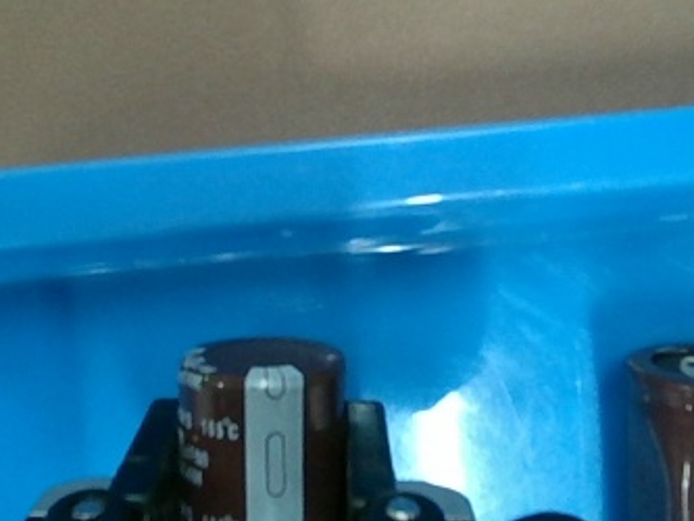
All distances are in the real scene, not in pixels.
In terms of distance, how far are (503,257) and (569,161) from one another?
0.04 metres

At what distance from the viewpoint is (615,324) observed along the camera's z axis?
0.17 metres

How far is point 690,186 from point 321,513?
3.30 inches

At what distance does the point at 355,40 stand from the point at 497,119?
34mm

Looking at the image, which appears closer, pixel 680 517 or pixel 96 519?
pixel 96 519

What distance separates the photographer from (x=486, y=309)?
0.566 ft

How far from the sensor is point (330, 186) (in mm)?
136

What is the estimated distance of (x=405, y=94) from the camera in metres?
0.17

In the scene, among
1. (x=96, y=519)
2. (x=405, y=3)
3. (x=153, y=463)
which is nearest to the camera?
(x=96, y=519)

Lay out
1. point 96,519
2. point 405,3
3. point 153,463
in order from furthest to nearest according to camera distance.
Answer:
1. point 405,3
2. point 153,463
3. point 96,519

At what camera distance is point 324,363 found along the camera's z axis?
0.14m

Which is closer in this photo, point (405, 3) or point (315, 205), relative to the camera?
point (315, 205)

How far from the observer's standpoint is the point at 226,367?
5.18 inches

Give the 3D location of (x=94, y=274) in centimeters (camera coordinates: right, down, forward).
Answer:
(-5.2, 0.3, 16.6)

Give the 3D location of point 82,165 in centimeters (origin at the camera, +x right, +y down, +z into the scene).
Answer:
(-4.5, -1.6, 13.4)

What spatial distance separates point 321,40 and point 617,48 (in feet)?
0.20

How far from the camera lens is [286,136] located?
0.548ft

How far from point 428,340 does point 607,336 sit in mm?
38

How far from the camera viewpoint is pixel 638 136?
13.8cm

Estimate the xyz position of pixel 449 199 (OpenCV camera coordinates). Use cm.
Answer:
(1.7, -1.1, 13.8)

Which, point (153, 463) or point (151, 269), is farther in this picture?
point (151, 269)

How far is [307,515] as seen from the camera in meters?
0.13

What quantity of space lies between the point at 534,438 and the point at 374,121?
7.5cm
